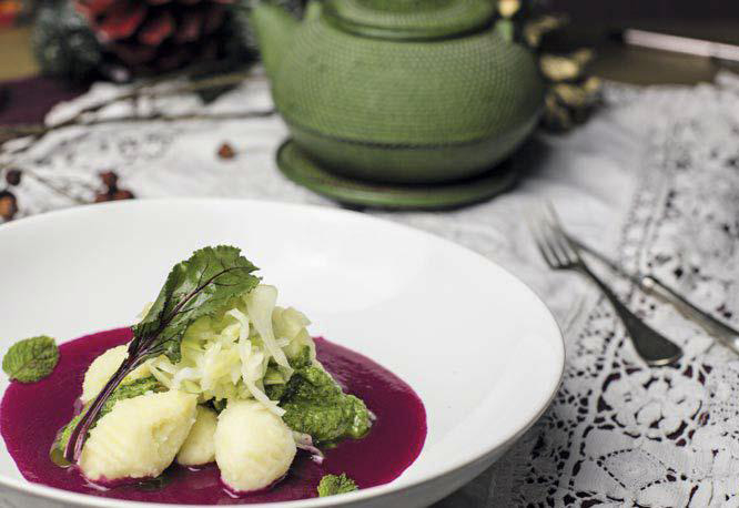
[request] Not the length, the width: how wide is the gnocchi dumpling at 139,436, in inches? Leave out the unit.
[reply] 1.2
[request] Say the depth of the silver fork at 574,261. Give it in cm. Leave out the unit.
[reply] 77.7
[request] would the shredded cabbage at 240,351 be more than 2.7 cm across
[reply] yes
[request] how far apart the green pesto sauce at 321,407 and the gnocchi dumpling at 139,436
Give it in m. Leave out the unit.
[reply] 0.080
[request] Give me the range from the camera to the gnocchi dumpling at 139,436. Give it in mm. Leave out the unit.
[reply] 513
